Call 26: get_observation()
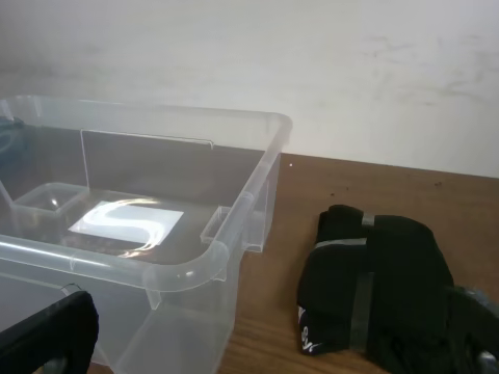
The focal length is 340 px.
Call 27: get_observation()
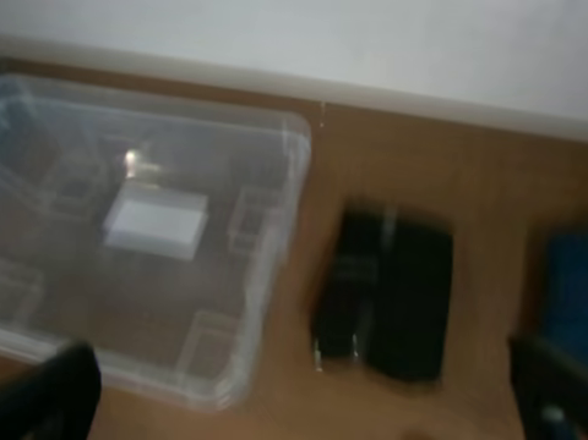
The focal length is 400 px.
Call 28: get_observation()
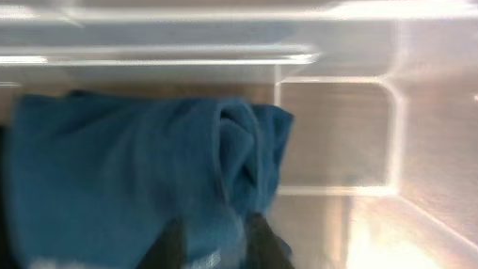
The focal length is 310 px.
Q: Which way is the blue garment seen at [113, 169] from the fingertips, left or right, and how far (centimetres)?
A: left by 3.5 centimeters
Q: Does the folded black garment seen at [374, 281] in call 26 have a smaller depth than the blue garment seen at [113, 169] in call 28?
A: no
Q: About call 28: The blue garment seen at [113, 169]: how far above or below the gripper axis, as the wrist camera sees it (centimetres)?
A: up by 0.4 centimeters
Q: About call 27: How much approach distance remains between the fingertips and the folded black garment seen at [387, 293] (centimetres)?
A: 26.4 centimeters
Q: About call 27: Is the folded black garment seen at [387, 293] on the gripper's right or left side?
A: right
